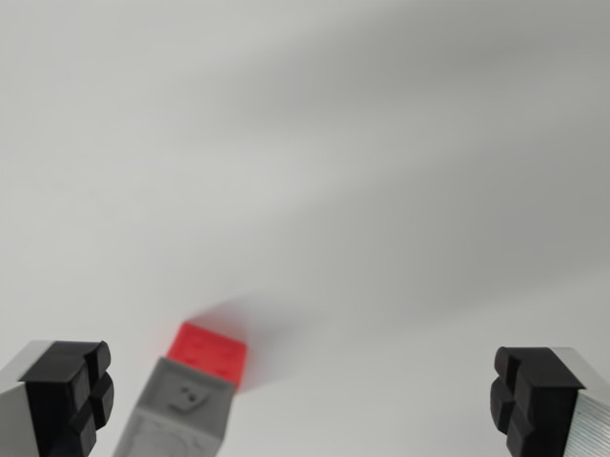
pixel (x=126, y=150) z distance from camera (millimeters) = 334
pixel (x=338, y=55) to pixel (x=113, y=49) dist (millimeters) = 146
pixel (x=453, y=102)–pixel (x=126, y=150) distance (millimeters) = 226
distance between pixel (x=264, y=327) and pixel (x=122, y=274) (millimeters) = 113
